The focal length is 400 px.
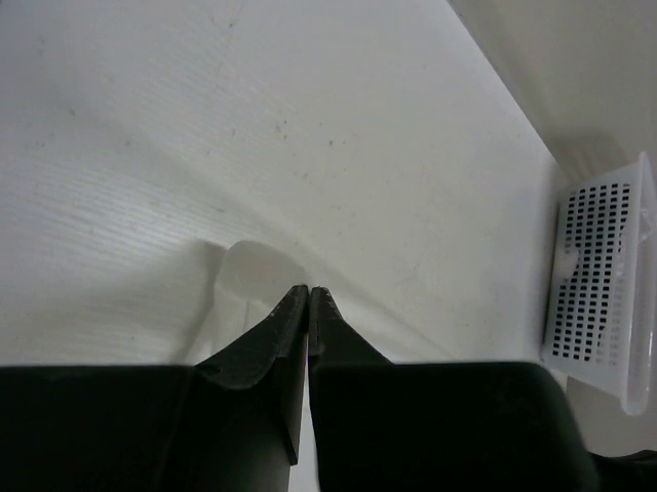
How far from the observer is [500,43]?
0.441 m

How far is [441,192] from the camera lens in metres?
0.371

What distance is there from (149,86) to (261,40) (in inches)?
3.00

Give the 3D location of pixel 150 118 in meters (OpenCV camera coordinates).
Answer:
(-0.080, -0.062, 0.186)

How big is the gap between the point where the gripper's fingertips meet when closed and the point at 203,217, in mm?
86

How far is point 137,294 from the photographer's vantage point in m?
0.184

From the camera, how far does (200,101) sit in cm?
20.3

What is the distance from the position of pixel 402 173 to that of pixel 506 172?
21.8 cm

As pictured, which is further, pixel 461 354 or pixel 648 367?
pixel 648 367

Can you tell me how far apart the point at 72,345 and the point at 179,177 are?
89 millimetres

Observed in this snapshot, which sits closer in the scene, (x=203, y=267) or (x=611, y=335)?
(x=203, y=267)

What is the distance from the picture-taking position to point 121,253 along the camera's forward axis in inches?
7.04

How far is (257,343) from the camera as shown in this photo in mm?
90

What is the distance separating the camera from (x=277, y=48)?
236mm

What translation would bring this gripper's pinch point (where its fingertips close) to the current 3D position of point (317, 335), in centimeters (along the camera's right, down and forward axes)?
(0.4, 0.3, -5.5)

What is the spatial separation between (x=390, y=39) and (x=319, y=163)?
0.131 meters

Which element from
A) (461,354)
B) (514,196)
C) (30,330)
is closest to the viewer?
(30,330)

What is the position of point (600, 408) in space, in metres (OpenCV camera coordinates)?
(0.479, 0.269, 0.680)

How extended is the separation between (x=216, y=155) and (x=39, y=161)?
3.11 inches

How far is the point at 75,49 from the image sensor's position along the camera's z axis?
164 mm

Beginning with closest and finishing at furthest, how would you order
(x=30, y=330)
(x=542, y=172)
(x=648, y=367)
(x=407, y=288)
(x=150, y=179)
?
1. (x=30, y=330)
2. (x=150, y=179)
3. (x=407, y=288)
4. (x=542, y=172)
5. (x=648, y=367)

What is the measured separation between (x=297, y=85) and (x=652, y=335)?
74.1cm

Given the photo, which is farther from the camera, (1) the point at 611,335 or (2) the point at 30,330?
(1) the point at 611,335

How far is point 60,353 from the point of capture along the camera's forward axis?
16.3cm

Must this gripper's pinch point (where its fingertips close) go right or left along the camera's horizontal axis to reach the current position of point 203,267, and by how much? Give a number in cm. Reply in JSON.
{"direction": "left", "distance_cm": 5.6}

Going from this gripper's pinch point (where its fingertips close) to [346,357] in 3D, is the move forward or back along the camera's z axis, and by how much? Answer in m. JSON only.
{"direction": "back", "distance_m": 0.069}

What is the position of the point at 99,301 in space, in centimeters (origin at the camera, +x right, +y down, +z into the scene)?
(-9.6, 2.2, 17.3)
